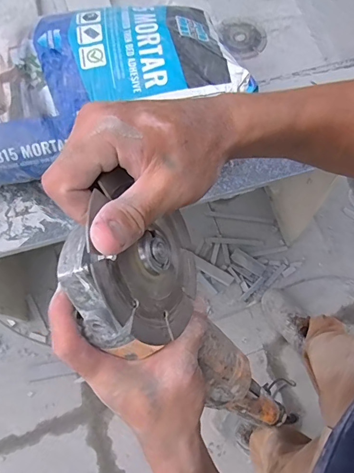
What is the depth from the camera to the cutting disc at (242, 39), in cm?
79.6
